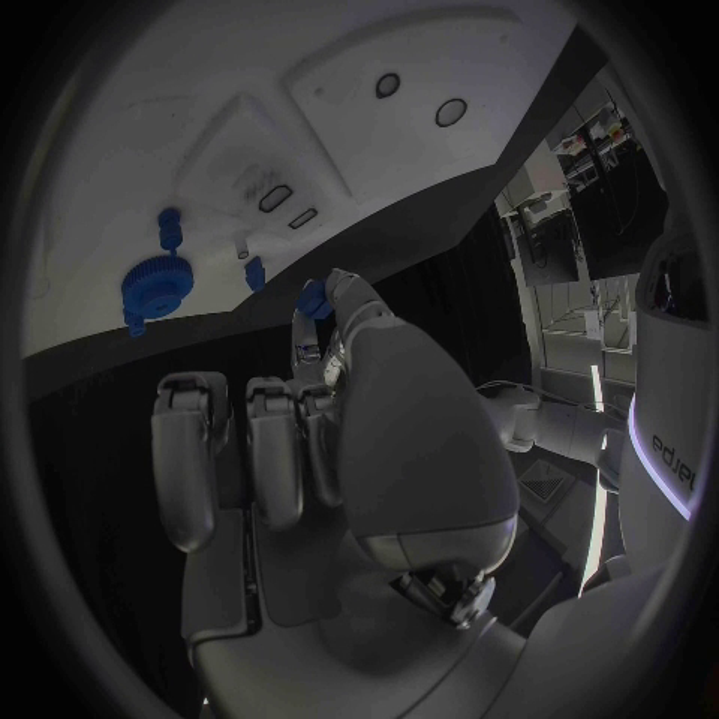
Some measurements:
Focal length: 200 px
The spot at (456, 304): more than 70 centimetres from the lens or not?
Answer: Yes
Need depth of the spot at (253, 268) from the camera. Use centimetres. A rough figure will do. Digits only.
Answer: 18
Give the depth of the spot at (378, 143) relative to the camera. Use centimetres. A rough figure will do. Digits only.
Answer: 10
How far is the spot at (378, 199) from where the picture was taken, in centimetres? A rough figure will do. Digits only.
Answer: 17
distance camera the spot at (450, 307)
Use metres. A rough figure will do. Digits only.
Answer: 1.19
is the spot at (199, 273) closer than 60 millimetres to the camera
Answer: No
